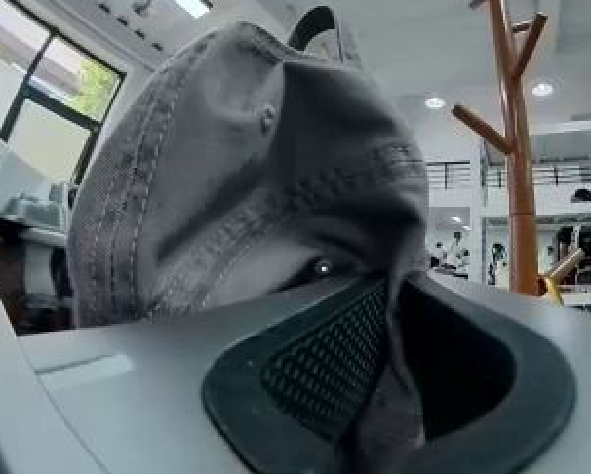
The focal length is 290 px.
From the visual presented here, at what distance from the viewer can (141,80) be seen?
3235 millimetres

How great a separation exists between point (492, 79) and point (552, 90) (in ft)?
9.89

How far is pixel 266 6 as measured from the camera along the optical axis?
177.3 centimetres

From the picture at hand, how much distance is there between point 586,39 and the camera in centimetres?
113.0

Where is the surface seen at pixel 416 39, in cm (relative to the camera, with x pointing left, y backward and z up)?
(-92.1, -187.4, 157.5)

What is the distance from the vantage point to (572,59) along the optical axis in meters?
1.24

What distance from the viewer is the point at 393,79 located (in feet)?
7.63

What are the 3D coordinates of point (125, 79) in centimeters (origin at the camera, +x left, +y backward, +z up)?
(210.1, -311.4, 162.9)

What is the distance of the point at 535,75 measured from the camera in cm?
158.2

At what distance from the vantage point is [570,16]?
1054 millimetres

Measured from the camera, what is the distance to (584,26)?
107.2 cm

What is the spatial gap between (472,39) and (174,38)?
3021 mm

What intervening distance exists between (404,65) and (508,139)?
2.52 metres

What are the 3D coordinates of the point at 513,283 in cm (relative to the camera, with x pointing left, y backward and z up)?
(-23.1, -27.9, -6.9)

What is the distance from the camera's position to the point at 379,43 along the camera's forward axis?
2.07m

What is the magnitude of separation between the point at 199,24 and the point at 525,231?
313.2 cm
